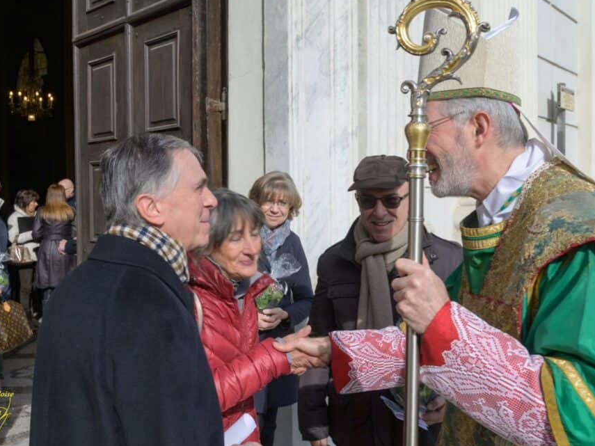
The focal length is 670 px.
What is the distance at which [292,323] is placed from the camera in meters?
3.47

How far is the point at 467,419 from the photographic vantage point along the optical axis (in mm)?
1841

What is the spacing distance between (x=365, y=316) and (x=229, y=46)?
213 cm

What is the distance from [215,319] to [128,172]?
0.78 metres

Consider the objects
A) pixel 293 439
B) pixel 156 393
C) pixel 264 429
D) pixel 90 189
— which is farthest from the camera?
pixel 90 189

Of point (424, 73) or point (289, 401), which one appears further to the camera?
point (289, 401)

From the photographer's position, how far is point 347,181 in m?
3.90

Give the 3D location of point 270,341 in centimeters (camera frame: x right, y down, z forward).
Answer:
(-9, 40, 227)

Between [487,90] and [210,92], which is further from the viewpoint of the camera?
[210,92]

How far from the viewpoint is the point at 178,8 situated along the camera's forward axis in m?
4.06

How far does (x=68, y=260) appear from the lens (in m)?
7.50

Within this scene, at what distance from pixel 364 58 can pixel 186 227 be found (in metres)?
2.57

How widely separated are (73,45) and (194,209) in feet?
11.8

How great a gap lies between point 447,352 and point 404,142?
9.31ft

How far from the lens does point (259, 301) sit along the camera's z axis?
3089mm

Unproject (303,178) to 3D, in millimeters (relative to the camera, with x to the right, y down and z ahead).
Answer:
(36, -260, 3901)

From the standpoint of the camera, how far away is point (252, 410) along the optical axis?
243 cm

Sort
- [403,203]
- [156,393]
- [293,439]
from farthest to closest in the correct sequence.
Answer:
[293,439] > [403,203] > [156,393]

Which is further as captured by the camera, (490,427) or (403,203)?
(403,203)

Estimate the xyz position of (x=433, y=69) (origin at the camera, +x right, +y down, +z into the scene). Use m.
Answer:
(0.35, -0.39, 1.72)

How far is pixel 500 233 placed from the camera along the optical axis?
5.87 ft

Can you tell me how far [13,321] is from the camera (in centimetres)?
472

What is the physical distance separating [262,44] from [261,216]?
1.82 meters
